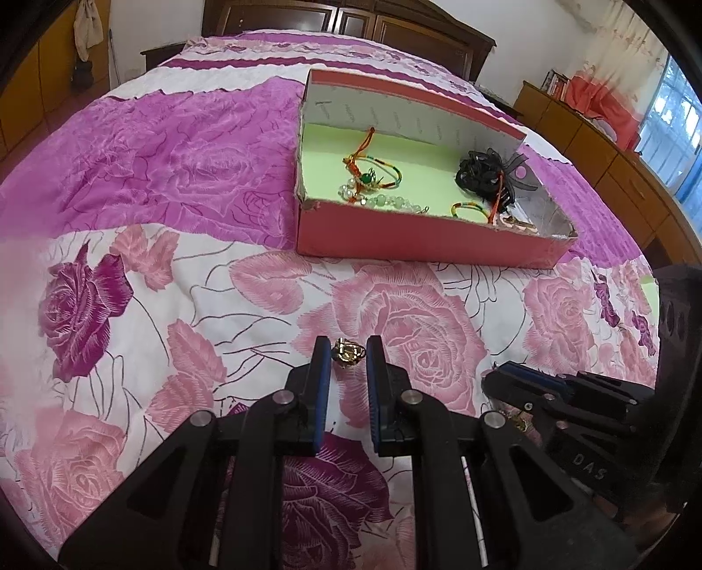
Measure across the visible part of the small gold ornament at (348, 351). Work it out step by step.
Real span ≈ 1.4 cm
Edge pixels: (341, 366), (353, 341)
Apparent span = √((353 − 341)² + (366 − 341)²) = 28 px
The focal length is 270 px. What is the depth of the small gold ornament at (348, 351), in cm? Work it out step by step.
Distance from the camera = focal length × real span / apparent span = 270 × 1.4 / 28 = 13.5 cm
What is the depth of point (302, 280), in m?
0.159
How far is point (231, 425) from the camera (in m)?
0.069
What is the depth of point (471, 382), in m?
0.146
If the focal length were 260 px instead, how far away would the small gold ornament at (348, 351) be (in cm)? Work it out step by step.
Distance from the camera = focal length × real span / apparent span = 260 × 1.4 / 28 = 13.0 cm
